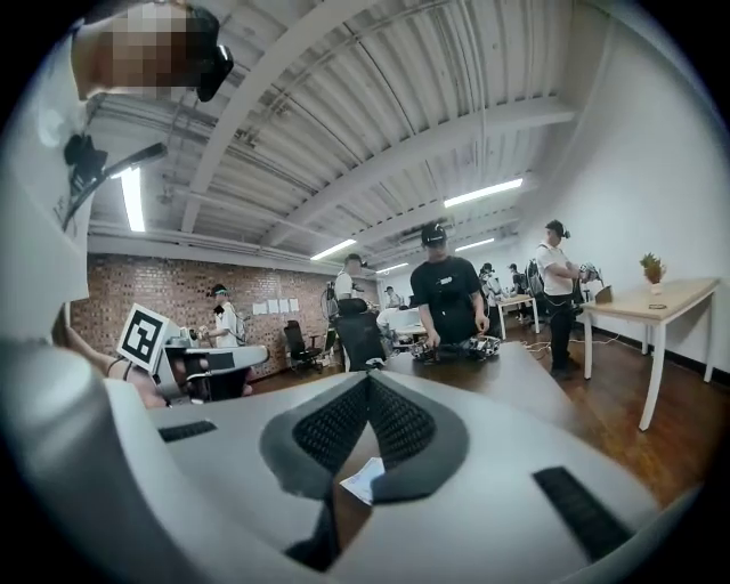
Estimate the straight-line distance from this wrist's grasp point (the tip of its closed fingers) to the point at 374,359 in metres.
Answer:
1.509

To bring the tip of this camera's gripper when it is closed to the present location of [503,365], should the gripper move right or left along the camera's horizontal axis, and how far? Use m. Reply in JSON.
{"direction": "right", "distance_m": 0.608}

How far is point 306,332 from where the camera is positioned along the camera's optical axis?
4.256 metres

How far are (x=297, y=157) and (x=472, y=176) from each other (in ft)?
9.075

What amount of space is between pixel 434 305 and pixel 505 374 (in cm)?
66.4

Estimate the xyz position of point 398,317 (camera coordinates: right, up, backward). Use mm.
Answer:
(484, -432, -2547)

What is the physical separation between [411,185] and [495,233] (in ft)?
11.044

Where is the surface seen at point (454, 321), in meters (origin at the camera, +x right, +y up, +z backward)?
(0.586, -0.214, -1.065)

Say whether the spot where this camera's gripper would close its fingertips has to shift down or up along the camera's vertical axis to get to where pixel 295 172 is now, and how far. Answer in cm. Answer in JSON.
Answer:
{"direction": "up", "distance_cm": 160.8}

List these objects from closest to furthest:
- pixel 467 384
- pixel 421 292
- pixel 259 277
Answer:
pixel 467 384 < pixel 421 292 < pixel 259 277

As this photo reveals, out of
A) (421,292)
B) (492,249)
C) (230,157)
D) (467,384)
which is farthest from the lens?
(492,249)

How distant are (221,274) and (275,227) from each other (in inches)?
55.62

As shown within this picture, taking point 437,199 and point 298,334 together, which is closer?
point 437,199

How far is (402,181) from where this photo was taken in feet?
8.185

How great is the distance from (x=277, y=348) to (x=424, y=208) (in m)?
4.345

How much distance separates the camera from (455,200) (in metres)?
2.104

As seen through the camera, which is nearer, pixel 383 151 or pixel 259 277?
pixel 383 151

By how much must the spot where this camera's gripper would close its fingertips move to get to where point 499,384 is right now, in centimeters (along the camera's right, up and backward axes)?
(48.3, -29.2, -37.6)

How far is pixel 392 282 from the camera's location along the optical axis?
5708mm

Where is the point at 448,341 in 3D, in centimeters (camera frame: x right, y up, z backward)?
(56.8, -36.3, -109.6)

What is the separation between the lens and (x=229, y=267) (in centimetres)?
293.9

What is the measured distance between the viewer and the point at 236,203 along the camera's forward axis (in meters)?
2.200

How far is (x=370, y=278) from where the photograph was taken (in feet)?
18.400

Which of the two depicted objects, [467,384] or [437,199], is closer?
[467,384]

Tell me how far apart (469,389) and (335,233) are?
13.181 feet

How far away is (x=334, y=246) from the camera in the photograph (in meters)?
3.263

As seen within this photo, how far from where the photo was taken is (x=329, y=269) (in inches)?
207.84
